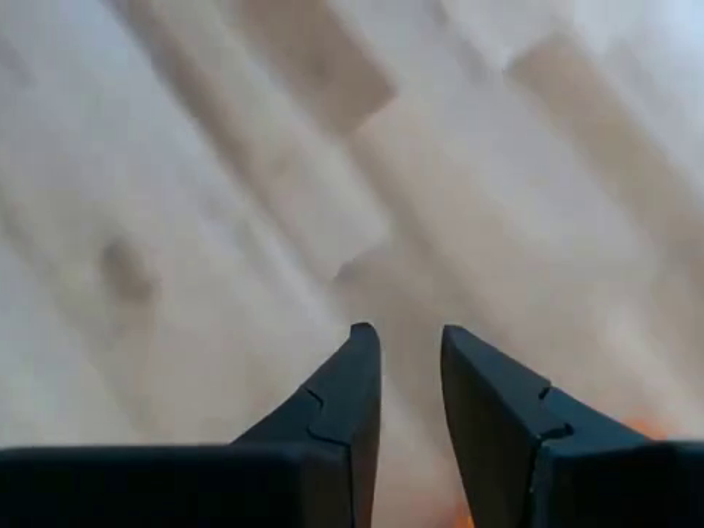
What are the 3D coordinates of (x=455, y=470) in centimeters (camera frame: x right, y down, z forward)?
(4.3, 8.5, 19.5)

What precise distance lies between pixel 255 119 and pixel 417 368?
5.33 inches

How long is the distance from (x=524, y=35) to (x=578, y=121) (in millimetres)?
49

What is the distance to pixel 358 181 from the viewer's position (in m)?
0.22

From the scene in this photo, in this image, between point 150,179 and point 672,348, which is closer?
point 672,348

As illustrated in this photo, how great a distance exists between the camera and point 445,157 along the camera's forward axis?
0.22 metres

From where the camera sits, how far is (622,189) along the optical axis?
20.8cm

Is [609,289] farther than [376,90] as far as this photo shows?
No

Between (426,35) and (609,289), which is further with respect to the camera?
(426,35)

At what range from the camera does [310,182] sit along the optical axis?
0.22 m

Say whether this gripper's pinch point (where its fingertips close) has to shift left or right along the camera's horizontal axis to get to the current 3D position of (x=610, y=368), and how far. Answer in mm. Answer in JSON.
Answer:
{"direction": "right", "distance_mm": 95}

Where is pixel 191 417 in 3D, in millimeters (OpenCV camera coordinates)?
(-68, 65, 206)

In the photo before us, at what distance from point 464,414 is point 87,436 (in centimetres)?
18.6

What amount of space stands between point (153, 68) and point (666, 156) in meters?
0.24

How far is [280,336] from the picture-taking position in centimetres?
20.8

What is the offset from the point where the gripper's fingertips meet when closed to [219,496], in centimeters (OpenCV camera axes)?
(-2.5, -0.1, -7.3)

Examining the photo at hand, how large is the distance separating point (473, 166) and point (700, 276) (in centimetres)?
11.0

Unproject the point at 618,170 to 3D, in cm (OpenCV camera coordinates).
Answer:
(12.1, -4.2, 21.0)

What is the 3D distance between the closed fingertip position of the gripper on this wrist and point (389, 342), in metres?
0.10

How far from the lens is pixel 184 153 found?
0.735 feet

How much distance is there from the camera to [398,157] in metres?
0.22

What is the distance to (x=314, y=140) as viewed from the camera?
221 millimetres

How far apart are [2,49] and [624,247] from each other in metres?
0.31

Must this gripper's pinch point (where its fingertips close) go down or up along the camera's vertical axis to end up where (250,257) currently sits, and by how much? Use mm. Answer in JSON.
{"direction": "up", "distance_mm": 21}

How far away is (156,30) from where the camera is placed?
0.23m
